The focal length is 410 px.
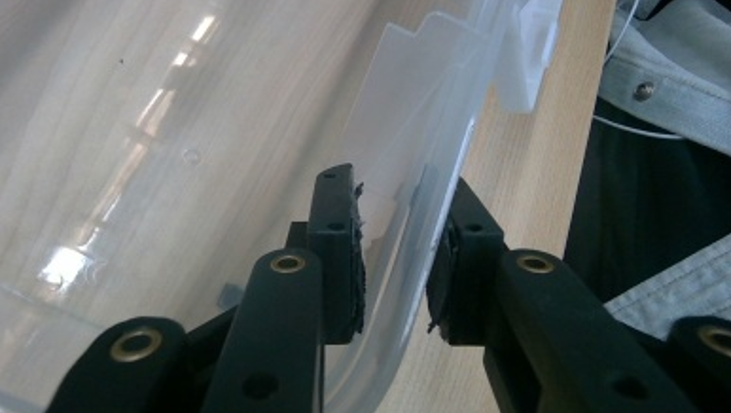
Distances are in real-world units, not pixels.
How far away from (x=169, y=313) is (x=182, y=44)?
0.379 ft

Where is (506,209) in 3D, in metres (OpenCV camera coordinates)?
(0.066, 0.001, 0.195)

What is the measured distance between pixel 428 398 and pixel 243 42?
0.569ft

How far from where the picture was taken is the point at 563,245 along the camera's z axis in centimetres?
19.6

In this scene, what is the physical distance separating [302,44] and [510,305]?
6.51 inches

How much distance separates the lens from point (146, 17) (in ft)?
0.588

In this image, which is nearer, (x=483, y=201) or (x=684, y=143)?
(x=483, y=201)

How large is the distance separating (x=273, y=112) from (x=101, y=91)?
70 millimetres

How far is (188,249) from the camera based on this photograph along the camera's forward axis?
0.514 feet

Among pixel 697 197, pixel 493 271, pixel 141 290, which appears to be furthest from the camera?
pixel 697 197

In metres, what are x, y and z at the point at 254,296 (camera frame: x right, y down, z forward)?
(-0.018, 0.014, 0.065)

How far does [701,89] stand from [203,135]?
25.1cm

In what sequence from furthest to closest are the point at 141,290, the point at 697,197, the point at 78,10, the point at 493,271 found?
the point at 697,197
the point at 78,10
the point at 141,290
the point at 493,271

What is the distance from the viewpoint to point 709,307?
175 millimetres

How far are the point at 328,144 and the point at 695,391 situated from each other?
15.0 centimetres

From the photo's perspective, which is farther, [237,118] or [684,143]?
[684,143]

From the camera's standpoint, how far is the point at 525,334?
6.3cm

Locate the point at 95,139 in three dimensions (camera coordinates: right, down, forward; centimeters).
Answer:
(-10.7, -2.7, 16.0)

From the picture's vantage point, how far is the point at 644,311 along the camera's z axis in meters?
0.191

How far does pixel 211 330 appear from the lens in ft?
0.227

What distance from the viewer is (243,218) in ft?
0.540

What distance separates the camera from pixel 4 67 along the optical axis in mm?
160

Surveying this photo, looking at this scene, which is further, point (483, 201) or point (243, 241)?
point (483, 201)
